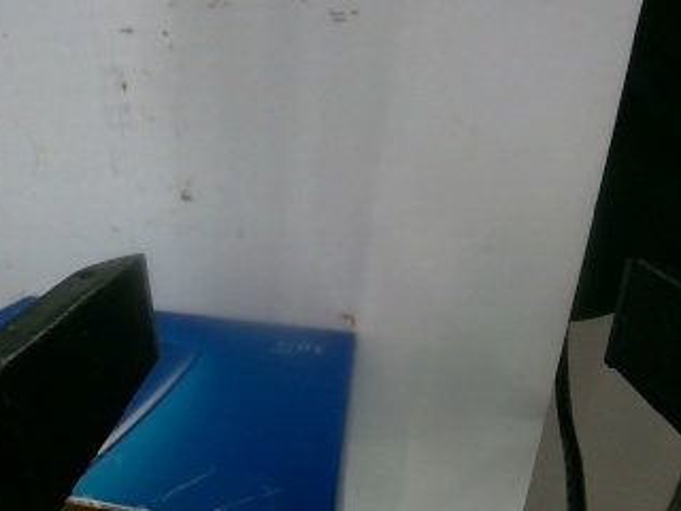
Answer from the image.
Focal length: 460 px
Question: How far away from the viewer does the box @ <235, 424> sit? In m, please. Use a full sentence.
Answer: Looking through the camera, the box @ <235, 424> is about 0.228 metres away.

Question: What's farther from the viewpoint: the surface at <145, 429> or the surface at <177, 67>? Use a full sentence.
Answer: Between the surface at <145, 429> and the surface at <177, 67>, the one lying at greater depth is the surface at <177, 67>.

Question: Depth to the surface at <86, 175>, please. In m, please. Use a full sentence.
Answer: The camera sees the surface at <86, 175> at a depth of 0.303 metres.

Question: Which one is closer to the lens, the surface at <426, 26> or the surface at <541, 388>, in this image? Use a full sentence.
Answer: Between the surface at <426, 26> and the surface at <541, 388>, the one that comes first in depth is the surface at <426, 26>.

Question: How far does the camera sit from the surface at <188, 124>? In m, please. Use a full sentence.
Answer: The camera sees the surface at <188, 124> at a depth of 0.286 metres.

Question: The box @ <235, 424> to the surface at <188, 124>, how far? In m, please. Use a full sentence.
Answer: The direct distance between the box @ <235, 424> and the surface at <188, 124> works out to 0.181 metres.

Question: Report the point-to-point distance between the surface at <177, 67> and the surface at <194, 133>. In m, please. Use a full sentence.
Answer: Going straight from the surface at <177, 67> to the surface at <194, 133> covers 0.039 metres.

